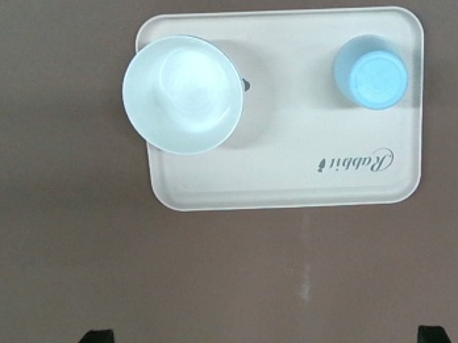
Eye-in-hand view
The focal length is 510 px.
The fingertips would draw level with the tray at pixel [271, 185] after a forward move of 16.8in.
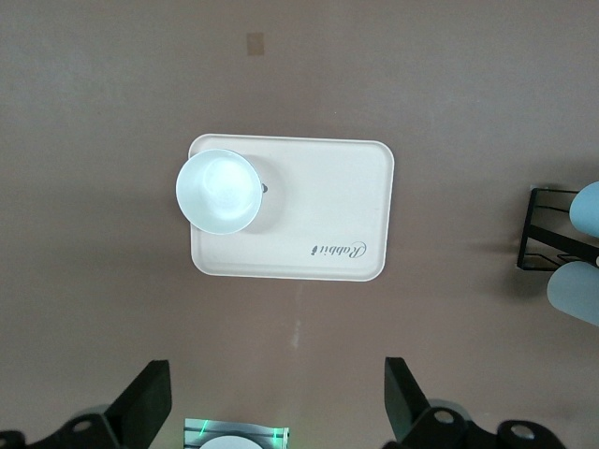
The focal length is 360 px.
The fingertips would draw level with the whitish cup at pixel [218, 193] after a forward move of 15.2in.
